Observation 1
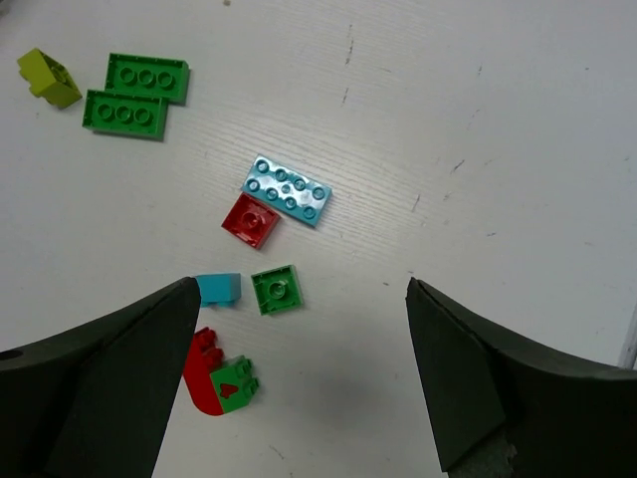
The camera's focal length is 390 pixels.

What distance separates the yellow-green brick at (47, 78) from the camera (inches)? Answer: 11.7 inches.
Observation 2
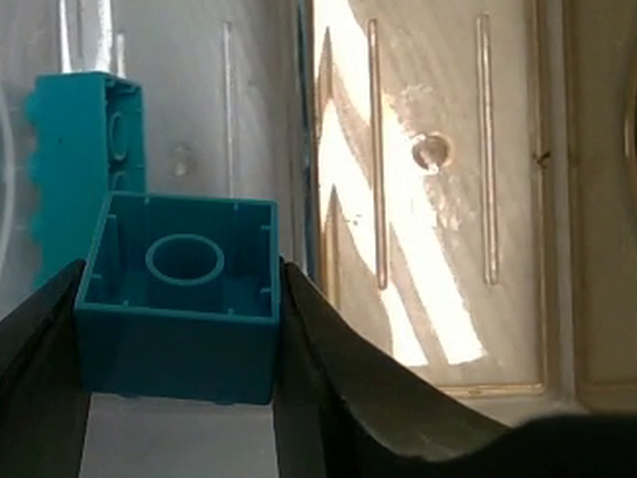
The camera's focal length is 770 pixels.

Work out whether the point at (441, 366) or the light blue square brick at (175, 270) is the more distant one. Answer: The point at (441, 366).
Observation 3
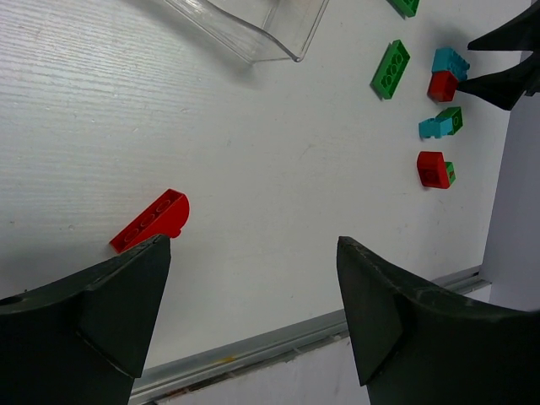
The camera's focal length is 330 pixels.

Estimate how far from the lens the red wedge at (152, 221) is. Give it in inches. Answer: 9.6 inches.
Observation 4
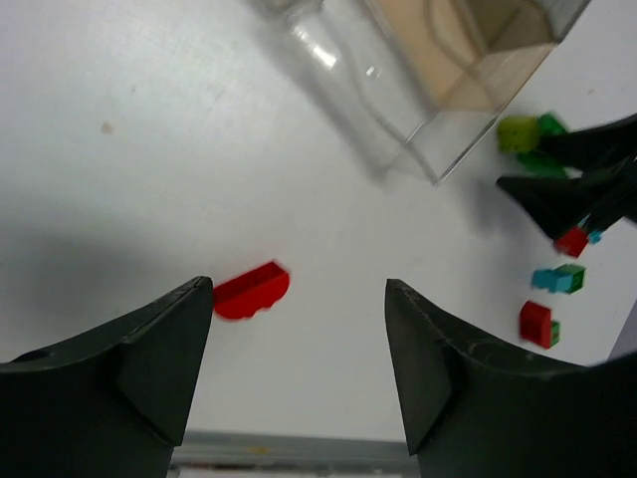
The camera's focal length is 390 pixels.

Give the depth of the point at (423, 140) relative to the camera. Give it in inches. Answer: 14.0 inches.
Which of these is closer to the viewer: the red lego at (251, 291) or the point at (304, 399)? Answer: The red lego at (251, 291).
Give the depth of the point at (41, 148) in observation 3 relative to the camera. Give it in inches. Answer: 8.6 inches.
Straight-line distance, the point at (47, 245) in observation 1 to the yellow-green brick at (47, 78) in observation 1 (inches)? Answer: 5.2 inches.
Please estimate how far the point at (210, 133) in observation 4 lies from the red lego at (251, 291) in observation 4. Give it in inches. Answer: 4.6 inches.
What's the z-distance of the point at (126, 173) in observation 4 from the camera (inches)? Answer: 10.2 inches.
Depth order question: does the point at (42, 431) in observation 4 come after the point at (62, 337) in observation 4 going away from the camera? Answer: No.
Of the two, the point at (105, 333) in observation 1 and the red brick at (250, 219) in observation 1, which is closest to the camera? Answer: The point at (105, 333) in observation 1.
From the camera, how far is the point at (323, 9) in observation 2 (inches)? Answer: 8.8 inches.
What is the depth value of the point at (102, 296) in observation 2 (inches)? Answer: 5.2 inches.
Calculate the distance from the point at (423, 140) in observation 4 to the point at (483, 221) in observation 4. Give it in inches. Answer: 5.6 inches.
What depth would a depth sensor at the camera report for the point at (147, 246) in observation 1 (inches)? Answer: 12.7 inches.
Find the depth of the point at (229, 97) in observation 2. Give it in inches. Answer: 8.8 inches.
